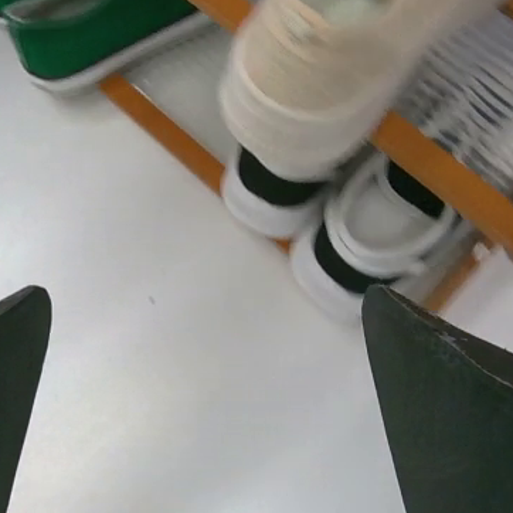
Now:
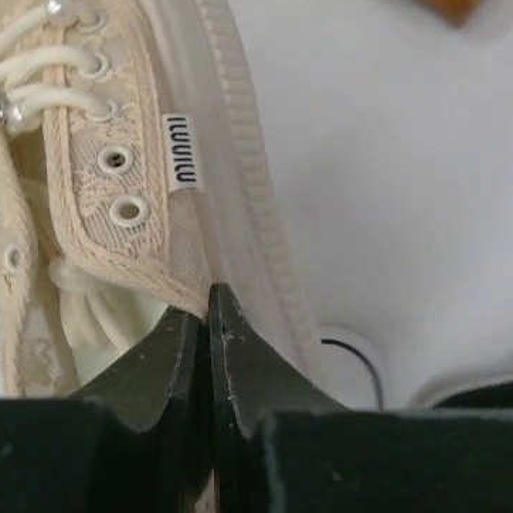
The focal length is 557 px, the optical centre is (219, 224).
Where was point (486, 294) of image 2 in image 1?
out of view
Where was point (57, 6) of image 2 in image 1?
out of view
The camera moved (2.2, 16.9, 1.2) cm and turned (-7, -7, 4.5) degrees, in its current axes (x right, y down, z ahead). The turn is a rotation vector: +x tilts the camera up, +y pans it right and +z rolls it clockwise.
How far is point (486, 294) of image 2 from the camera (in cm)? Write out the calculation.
Match in image 1: out of view, so can't triangulate
Estimated depth: about 35.3 cm
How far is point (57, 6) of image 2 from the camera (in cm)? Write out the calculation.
Match in image 1: out of view, so can't triangulate
Estimated depth: about 15.9 cm
